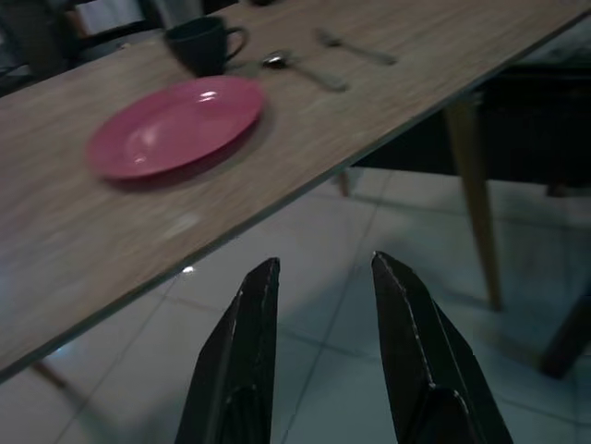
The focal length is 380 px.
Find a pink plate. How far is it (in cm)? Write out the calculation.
Location: (176, 125)
Endpoints: (88, 162), (262, 91)
Apparent span = √((262 − 88)² + (162 − 91)²) = 188 px
Real span ≈ 20.6 cm
Distance = focal length × real span ÷ apparent span = 380 × 20.6 ÷ 188 = 41.6 cm
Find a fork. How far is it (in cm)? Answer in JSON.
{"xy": [355, 48], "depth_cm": 50.7}
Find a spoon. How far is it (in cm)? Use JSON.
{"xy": [305, 69], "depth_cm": 49.2}
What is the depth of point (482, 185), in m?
0.665
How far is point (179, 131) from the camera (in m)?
0.445
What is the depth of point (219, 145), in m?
0.376
